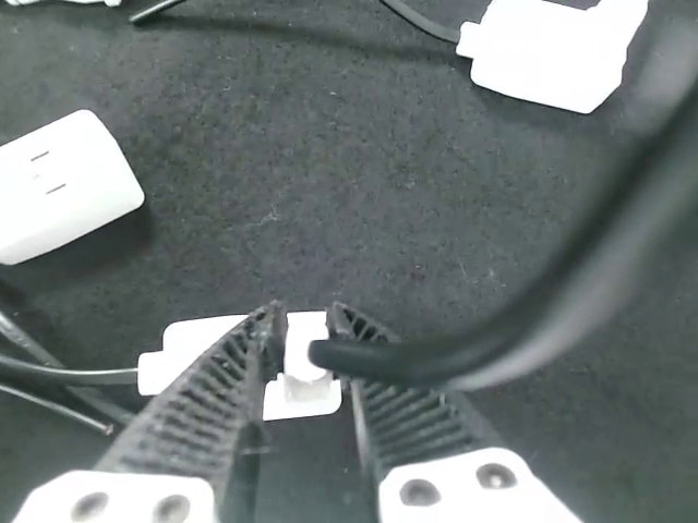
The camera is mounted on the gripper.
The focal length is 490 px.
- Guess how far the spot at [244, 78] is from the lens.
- 17.8 cm.
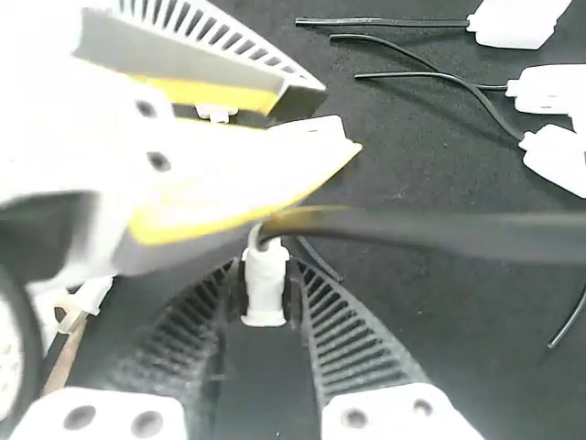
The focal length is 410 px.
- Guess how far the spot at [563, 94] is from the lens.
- 27.3 cm.
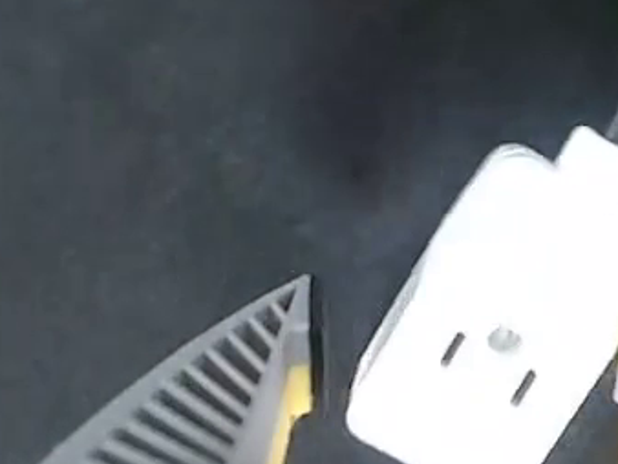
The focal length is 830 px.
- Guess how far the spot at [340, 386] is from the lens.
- 14.7 cm.
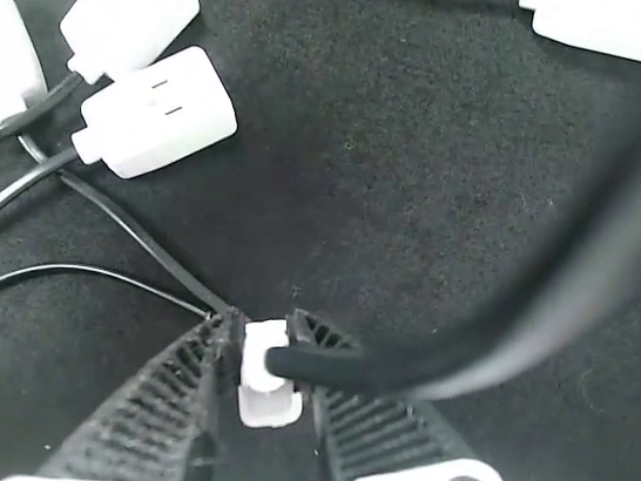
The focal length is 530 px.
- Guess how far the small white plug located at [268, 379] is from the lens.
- 11.7 cm.
